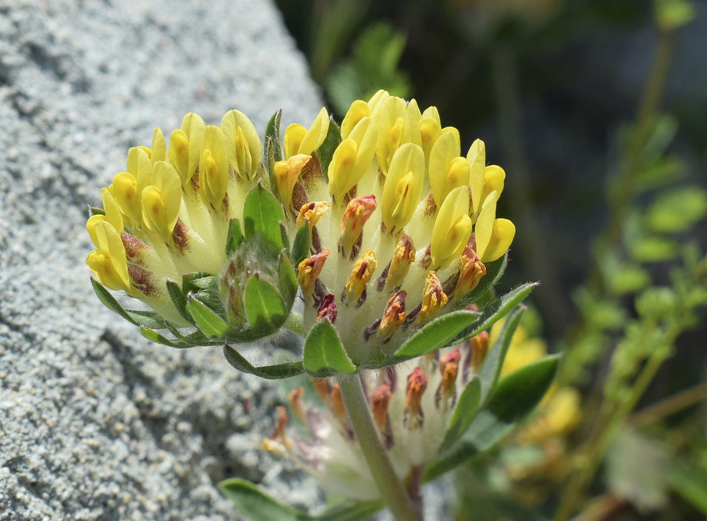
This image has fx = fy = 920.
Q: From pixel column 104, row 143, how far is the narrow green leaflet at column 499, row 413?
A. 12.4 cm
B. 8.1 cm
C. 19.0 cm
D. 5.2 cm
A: D.
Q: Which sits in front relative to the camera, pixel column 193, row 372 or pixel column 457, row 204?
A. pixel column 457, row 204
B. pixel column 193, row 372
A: A.
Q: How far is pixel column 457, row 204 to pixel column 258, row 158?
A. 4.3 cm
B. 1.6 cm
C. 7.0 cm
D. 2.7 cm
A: B.
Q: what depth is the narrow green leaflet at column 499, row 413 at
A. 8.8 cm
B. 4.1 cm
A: A.
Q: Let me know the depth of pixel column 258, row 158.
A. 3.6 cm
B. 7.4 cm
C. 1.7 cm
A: B.
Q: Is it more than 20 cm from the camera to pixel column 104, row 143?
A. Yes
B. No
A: B.
